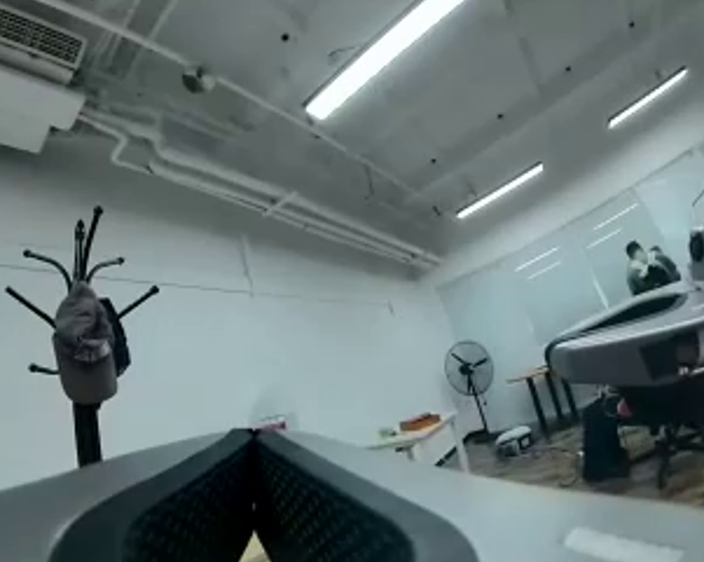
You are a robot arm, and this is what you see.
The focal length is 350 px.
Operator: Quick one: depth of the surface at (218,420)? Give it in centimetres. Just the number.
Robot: 203.0
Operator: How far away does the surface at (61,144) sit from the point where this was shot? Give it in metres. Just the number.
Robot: 1.751
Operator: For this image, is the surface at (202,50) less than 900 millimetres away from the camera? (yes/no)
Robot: no
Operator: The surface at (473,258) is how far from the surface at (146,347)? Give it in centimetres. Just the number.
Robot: 500.4
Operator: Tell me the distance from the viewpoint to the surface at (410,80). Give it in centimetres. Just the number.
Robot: 325.1
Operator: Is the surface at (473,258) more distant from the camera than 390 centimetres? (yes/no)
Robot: yes
